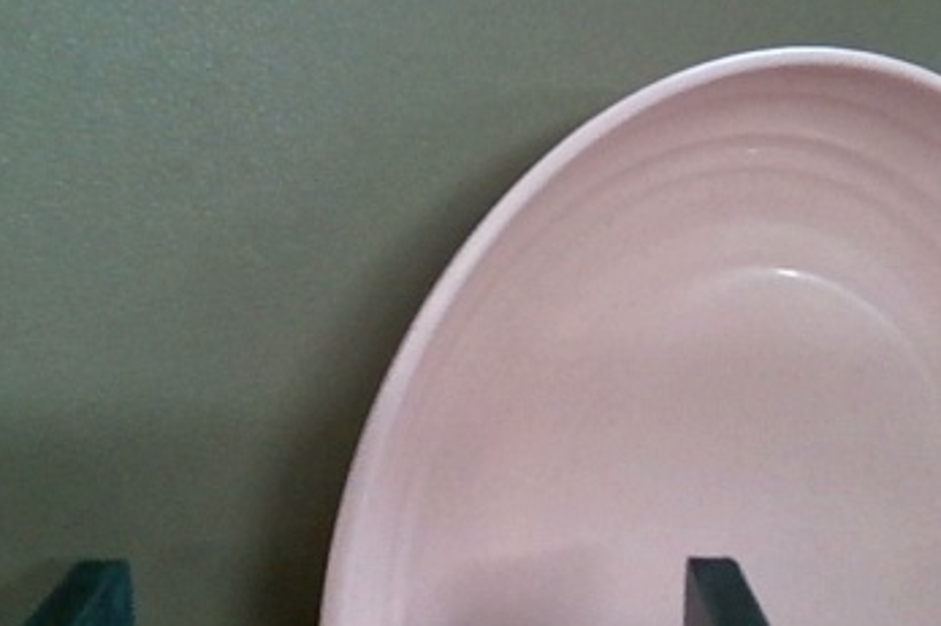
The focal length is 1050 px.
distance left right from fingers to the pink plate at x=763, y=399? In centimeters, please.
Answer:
right 6.7
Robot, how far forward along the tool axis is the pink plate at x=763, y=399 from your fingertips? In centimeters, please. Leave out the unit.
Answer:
4.6
